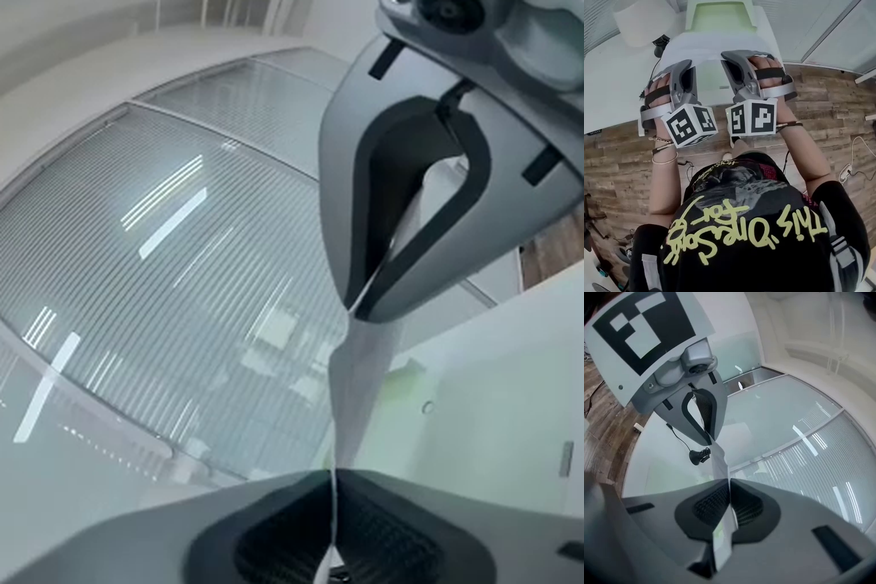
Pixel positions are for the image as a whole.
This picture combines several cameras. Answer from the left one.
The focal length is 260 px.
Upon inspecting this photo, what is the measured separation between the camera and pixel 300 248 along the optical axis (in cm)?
74.6

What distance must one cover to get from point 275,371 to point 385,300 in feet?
1.619

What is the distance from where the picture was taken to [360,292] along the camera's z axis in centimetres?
11.6

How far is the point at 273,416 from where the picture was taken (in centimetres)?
51.1

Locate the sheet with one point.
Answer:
(353, 390)

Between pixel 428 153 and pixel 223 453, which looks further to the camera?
pixel 223 453

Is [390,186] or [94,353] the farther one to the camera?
[94,353]

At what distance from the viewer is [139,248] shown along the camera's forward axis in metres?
0.636

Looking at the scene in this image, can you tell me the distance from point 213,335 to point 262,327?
0.377ft

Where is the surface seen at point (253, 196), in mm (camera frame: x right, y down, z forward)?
(-122, -295, 801)

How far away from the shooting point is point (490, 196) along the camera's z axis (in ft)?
0.234

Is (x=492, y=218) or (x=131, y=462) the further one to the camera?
(x=131, y=462)

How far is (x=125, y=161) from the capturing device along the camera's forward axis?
77.6 centimetres

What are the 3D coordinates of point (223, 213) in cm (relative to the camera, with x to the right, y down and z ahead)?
(-19.5, -22.6, 74.3)

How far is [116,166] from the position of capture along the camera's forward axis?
0.760 meters

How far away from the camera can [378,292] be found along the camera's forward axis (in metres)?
0.109

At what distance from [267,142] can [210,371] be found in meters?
0.862

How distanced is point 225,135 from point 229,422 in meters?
0.977
